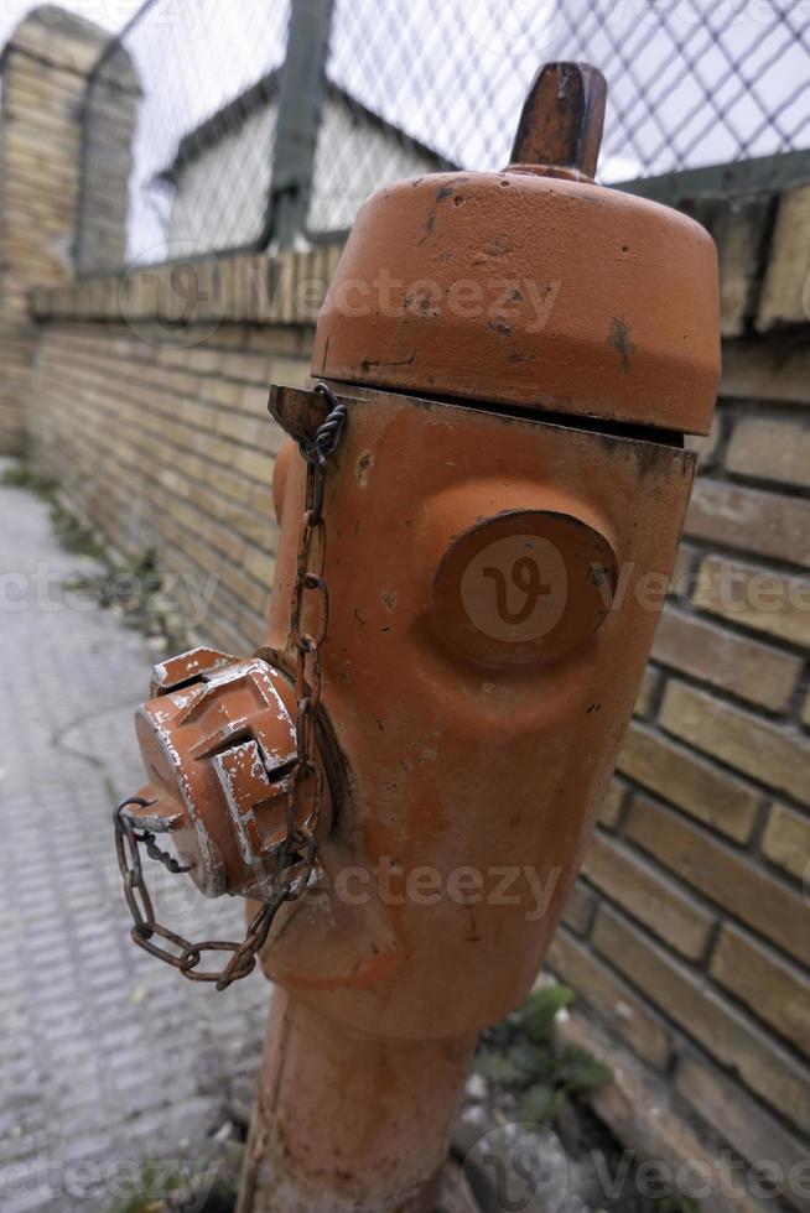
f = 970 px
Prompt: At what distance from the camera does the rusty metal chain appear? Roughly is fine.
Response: The depth is 521 millimetres.

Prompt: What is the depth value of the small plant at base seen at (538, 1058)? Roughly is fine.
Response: I'd estimate 907 millimetres.

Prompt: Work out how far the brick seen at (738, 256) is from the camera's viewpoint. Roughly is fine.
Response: Estimated at 776 millimetres.

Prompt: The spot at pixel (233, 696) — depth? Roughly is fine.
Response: 538 millimetres or so.

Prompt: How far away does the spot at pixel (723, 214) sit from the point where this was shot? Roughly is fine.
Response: It's roughly 795 millimetres from the lens.

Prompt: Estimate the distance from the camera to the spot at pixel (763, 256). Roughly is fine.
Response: It's 756 millimetres away.

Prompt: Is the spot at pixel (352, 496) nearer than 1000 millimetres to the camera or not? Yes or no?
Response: yes

